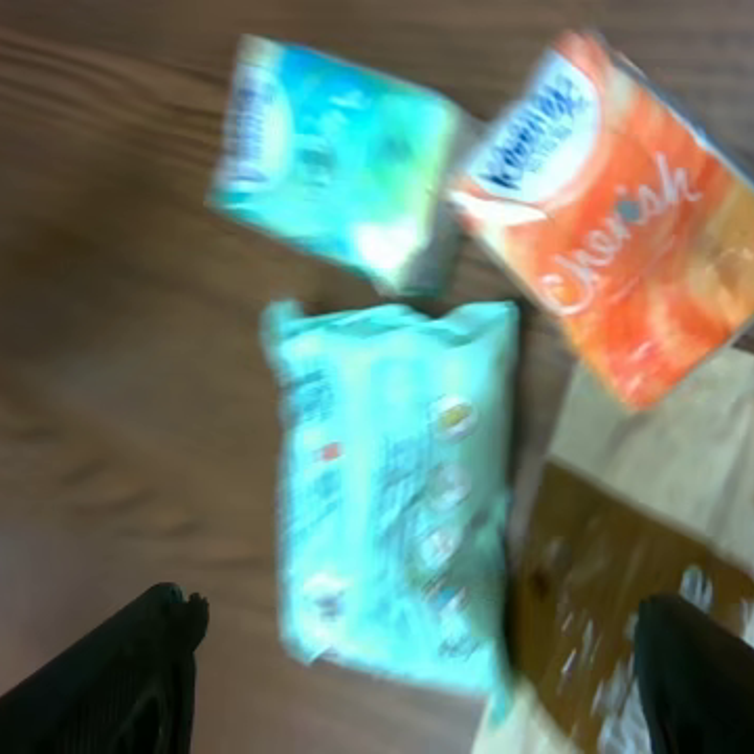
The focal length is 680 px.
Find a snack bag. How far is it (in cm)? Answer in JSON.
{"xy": [639, 233], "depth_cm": 14.9}
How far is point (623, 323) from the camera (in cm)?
15.3
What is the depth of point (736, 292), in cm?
14.2
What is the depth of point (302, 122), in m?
0.184
